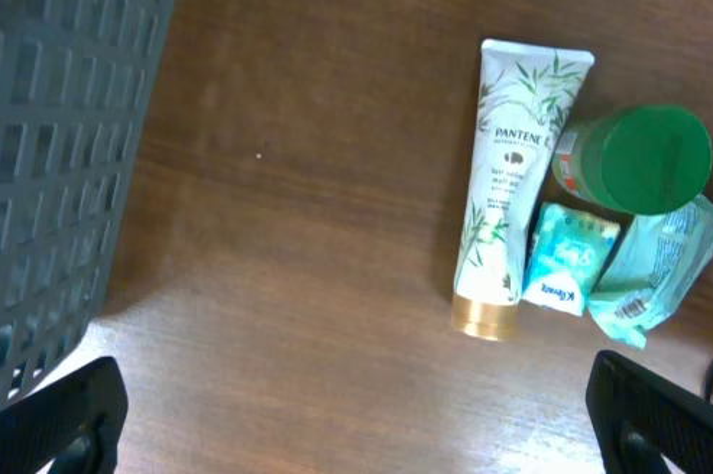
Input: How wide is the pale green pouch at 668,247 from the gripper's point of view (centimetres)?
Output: ~5.4 centimetres.
